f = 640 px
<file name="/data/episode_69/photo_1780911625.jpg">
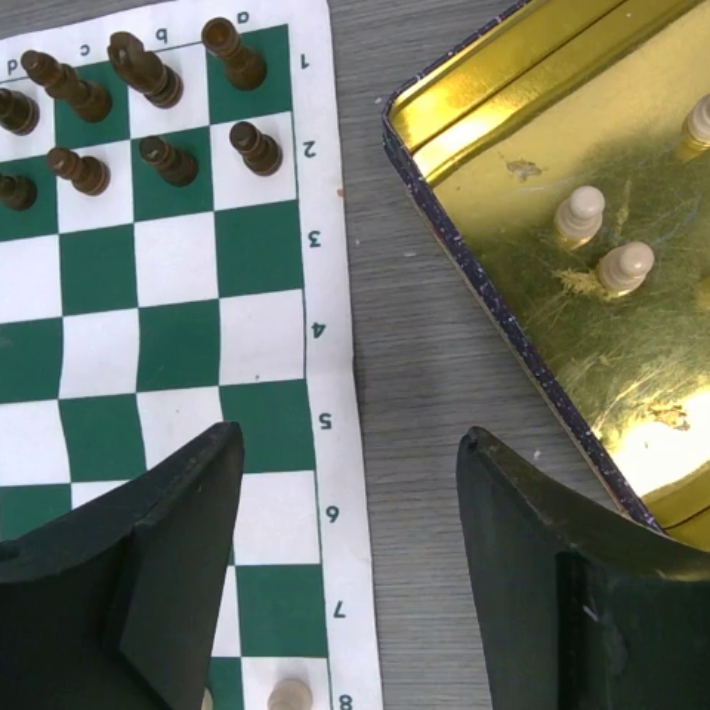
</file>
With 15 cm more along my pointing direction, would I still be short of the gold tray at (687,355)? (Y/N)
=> N
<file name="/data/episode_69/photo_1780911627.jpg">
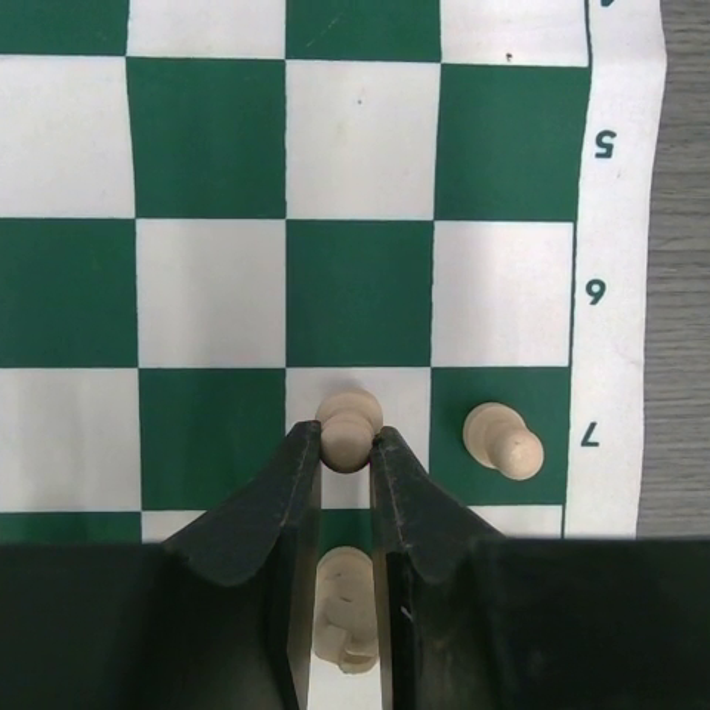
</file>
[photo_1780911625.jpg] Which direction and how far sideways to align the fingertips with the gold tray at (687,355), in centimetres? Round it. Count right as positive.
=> 12
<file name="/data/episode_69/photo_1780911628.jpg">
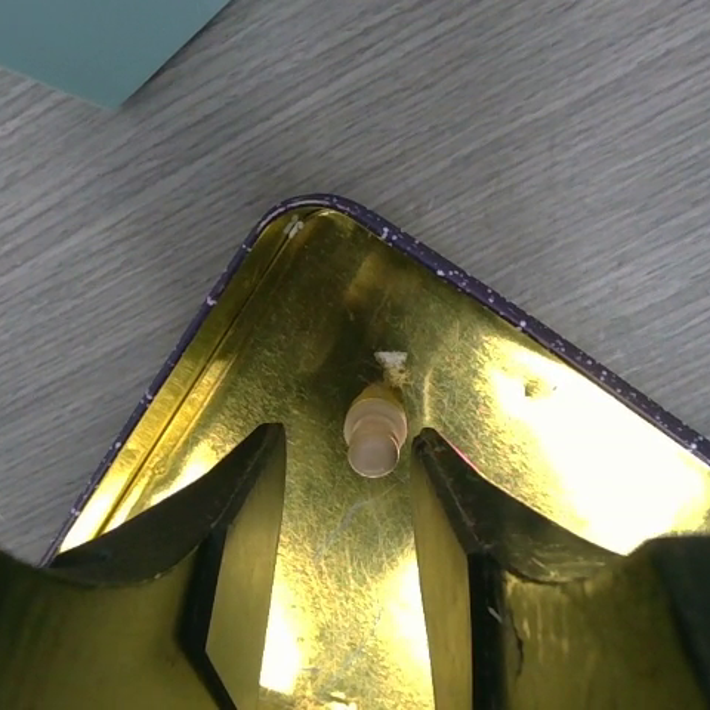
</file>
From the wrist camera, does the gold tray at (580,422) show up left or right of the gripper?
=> right
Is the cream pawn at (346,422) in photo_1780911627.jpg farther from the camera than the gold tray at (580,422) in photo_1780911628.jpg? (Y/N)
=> N
